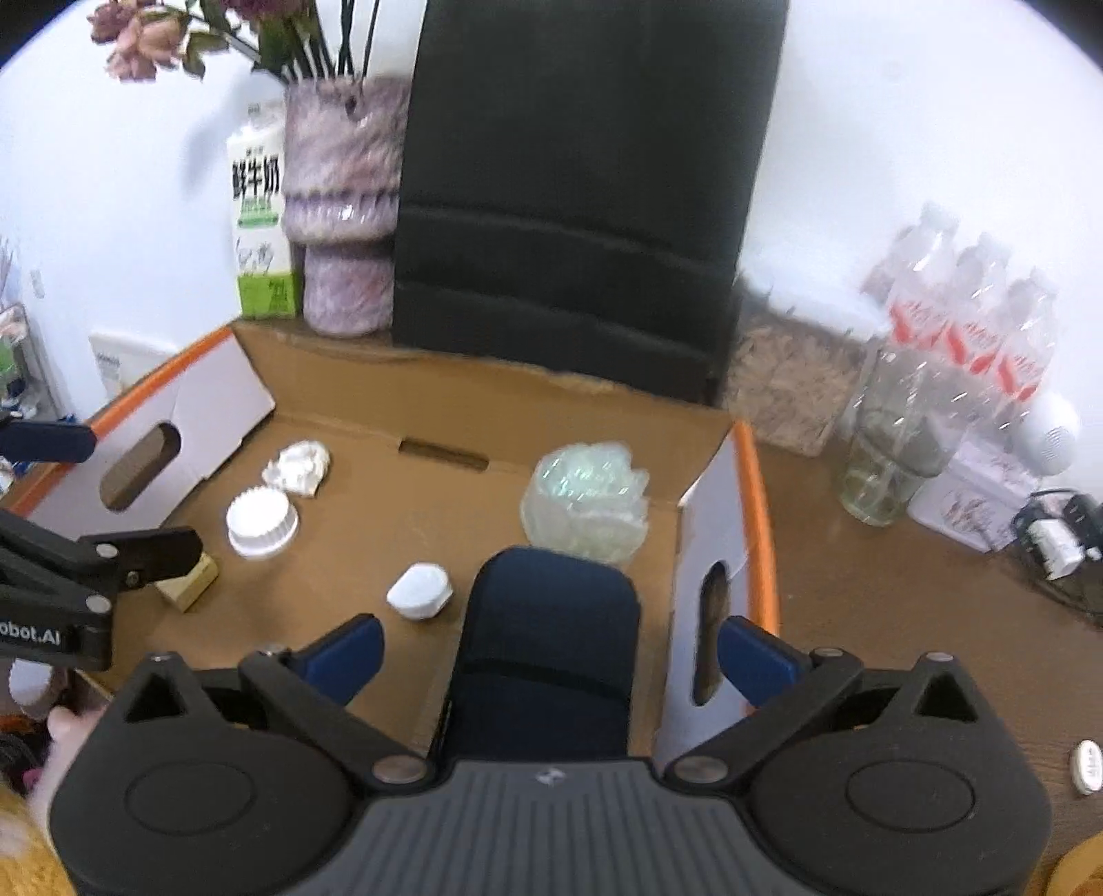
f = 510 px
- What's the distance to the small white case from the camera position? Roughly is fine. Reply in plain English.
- I'd say 22 cm.
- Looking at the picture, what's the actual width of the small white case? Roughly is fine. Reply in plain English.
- About 3 cm, judging by the image.
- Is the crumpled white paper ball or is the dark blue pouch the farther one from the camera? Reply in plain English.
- Farther: the crumpled white paper ball
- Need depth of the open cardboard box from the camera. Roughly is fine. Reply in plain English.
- It's roughly 29 cm from the lens.
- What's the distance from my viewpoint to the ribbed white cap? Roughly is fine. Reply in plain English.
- The ribbed white cap sits about 24 cm away.
